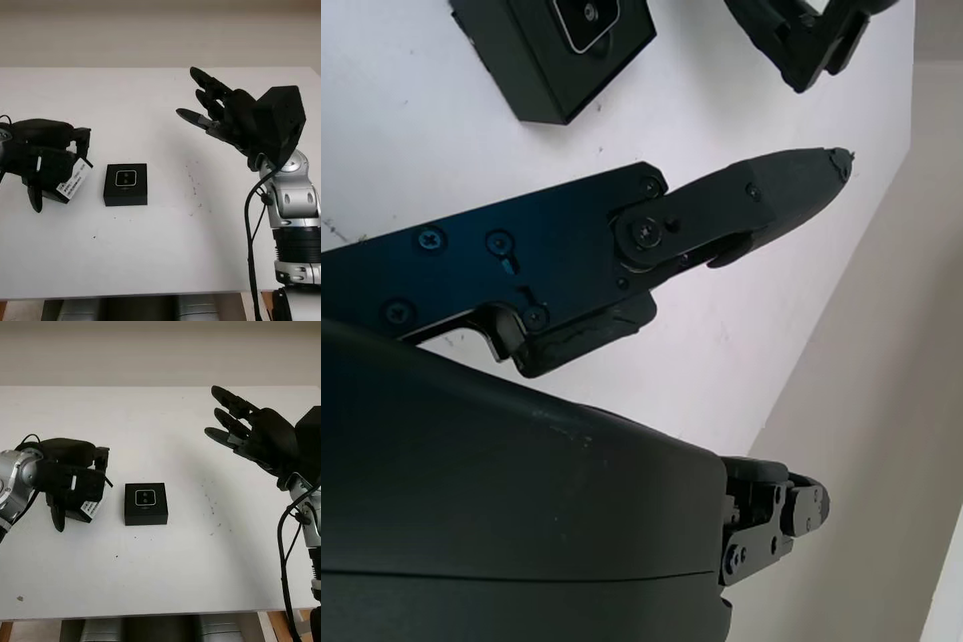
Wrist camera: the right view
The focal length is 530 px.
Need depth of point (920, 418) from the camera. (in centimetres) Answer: 90.4 centimetres
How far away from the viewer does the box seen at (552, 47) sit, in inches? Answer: 9.8 inches
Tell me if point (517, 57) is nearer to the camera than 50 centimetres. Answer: Yep
